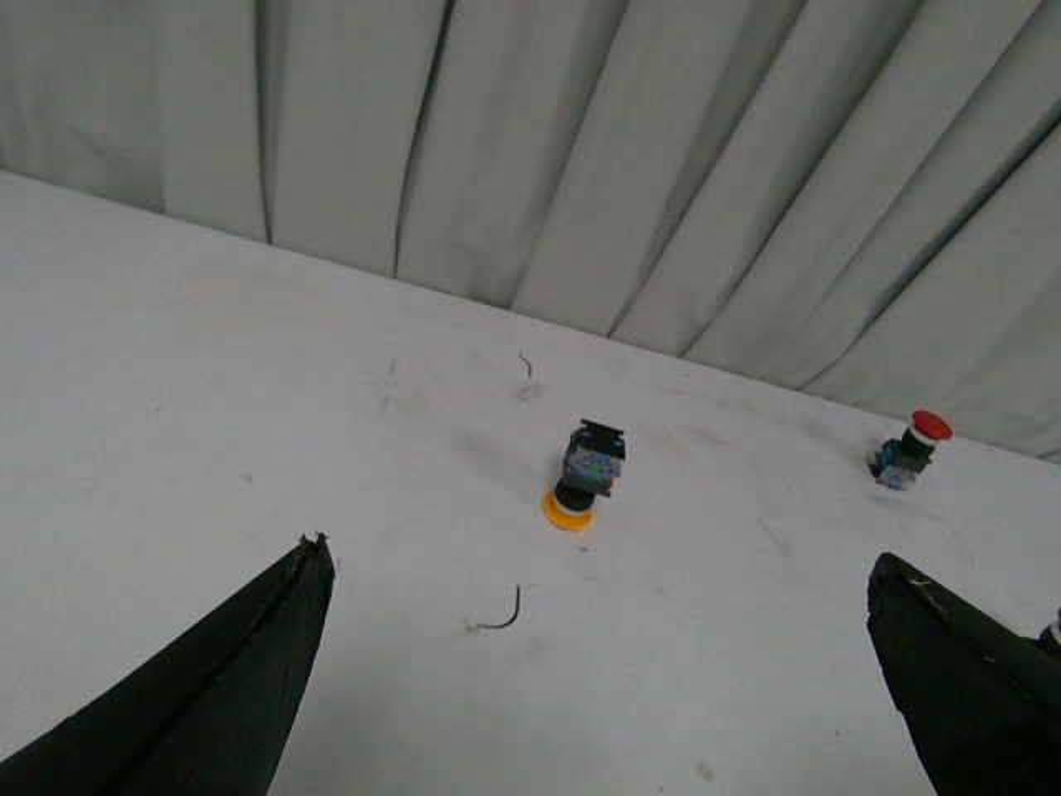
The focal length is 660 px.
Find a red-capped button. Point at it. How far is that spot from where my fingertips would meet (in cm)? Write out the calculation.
Where the fingertips would meet: at (589, 546), depth ≈ 10.2 cm
Red-capped button: at (930, 423), depth ≈ 61.1 cm
Ahead = object depth − fingertip depth = 61.1 − 10.2 = 50.9 cm
Right of the fingertips ≈ 36.3 cm
Down from the fingertips ≈ -0.6 cm
Total distance = √(ahead² + right² + down²) = √(50.9² + 36.3² + (-0.6)²) = 62.5 cm
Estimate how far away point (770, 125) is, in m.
0.52
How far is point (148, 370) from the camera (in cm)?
46.6
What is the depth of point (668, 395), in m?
0.65
